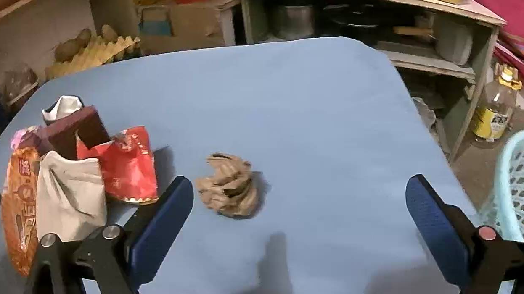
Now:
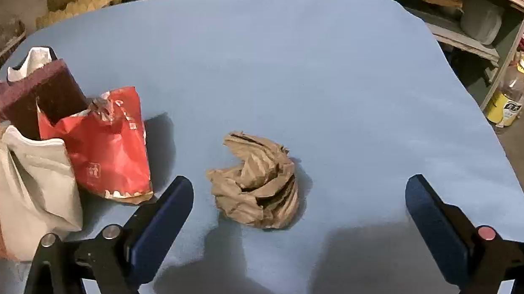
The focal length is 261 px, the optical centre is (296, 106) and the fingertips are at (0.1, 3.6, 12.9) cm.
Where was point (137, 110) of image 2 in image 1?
[147, 142]
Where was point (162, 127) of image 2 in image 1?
[165, 156]
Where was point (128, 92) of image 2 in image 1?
[140, 129]
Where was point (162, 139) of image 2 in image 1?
[165, 163]
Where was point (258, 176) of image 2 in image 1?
[225, 176]
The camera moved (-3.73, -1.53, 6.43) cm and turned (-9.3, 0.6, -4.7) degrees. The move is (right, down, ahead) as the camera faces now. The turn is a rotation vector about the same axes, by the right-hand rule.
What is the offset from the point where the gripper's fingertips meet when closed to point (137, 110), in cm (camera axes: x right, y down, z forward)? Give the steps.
Match in image 1: (147, 142)
Lens distortion: too large to triangulate
Estimated depth ≈ 14.2 cm
Right of the camera ≈ -10.0 cm
Down from the camera ≈ 0.3 cm
Offset = (right, down, depth) - fingertips = (-10.0, 0.3, 14.2) - (0.1, 3.6, 12.9) = (-10.1, -3.3, 1.3) cm
Between the fingers? no
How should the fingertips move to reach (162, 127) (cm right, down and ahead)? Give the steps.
Match in image 1: (165, 156)
Lens distortion: too large to triangulate
Estimated depth ≈ 17.3 cm
Right of the camera ≈ -9.8 cm
Down from the camera ≈ 1.6 cm
Offset = (right, down, depth) - fingertips = (-9.8, 1.6, 17.3) - (0.1, 3.6, 12.9) = (-9.9, -2.0, 4.4) cm
Between the fingers? no
